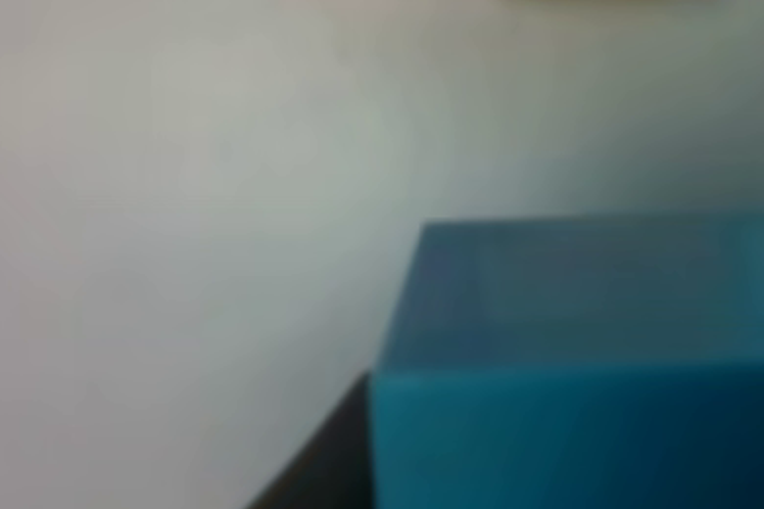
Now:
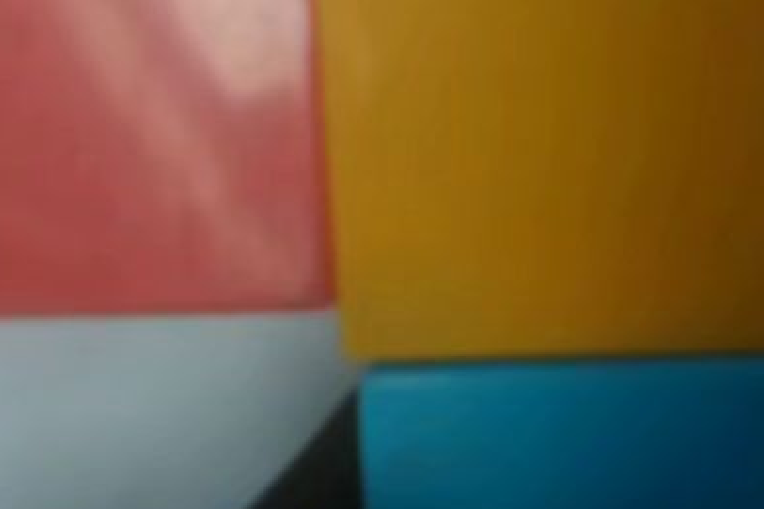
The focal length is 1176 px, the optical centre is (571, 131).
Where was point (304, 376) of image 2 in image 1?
[464, 65]
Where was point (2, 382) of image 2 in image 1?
[308, 83]
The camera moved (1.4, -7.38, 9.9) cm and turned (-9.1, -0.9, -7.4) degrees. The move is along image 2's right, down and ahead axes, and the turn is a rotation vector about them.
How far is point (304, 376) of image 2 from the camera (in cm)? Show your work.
Same point in image 1: (464, 65)
Lens distortion: small
Corrected for the turn = (464, 65) rotated by (9.1, 0.9, 7.4) degrees = (502, -137)
Shift in y = -137 - 376 = -513 px
Pixels from centre = -137 - 131 = -268 px
Depth = (focal length · move down - pixels from centre · move ahead) / shift = (1176 · (-7.38) - (-268) · 9.9) / (-513) = (-8678.88 - (-2653.2)) / (-513) = -6025.68 / (-513) = 11.7 cm
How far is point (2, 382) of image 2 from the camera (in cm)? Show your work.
Same point in image 1: (308, 83)
Lens distortion: too large to triangulate
Depth by eye ≈ 11.6 cm
